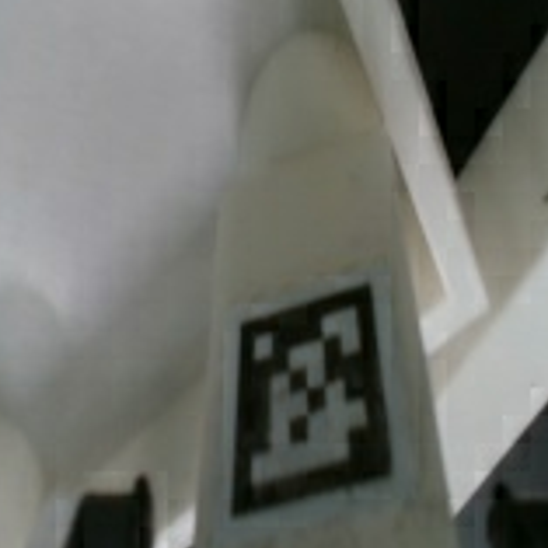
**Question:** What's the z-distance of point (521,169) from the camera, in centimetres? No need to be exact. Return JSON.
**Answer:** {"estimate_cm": 12}

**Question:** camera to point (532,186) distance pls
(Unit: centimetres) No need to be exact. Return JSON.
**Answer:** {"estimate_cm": 11}

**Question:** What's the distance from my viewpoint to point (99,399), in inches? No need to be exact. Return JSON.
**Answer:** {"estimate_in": 6}

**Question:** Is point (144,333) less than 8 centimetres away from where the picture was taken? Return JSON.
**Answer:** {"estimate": false}

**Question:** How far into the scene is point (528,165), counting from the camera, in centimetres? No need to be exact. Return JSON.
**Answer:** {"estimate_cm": 12}

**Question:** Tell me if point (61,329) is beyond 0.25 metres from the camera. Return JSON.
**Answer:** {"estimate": false}

